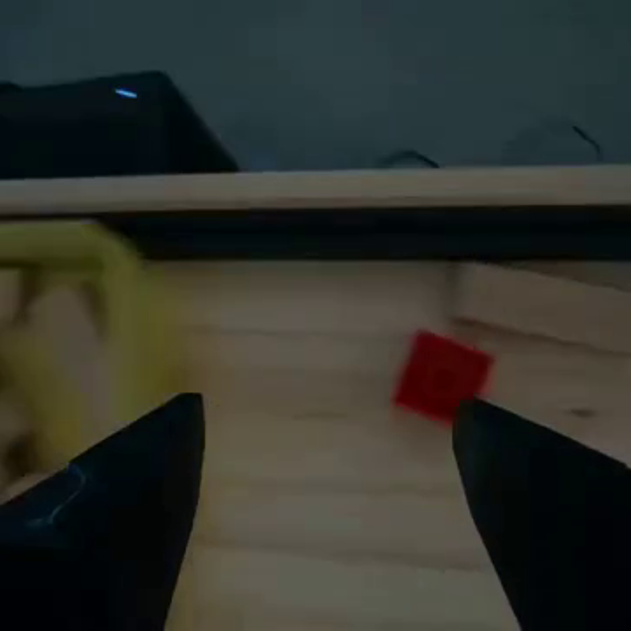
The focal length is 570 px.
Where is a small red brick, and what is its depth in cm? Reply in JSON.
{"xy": [442, 372], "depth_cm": 23.1}
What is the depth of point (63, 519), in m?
0.061
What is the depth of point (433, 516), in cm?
24.6
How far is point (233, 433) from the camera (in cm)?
26.5
